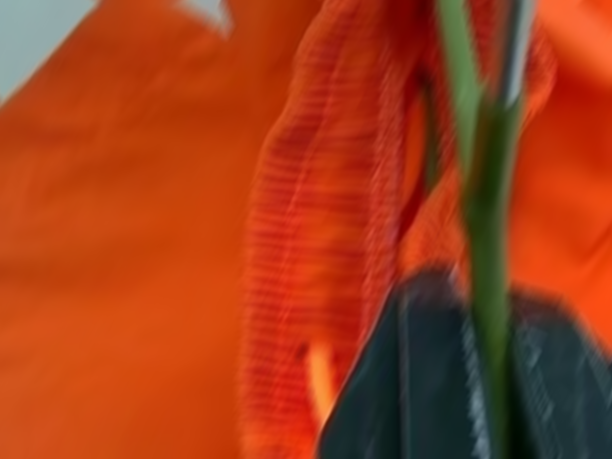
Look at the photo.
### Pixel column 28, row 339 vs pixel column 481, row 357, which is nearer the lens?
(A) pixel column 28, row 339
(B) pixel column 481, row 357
B

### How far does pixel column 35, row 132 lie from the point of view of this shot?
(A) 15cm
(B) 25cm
B

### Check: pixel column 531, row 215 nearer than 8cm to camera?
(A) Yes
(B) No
B

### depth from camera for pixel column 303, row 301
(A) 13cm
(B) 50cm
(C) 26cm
A

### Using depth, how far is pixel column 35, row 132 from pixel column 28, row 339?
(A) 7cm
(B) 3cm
A

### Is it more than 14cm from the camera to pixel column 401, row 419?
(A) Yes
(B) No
B

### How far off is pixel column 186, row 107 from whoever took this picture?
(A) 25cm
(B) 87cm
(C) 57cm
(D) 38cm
A

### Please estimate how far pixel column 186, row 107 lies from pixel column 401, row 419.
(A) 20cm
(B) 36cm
A

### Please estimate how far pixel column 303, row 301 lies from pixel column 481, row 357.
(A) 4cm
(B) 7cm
B

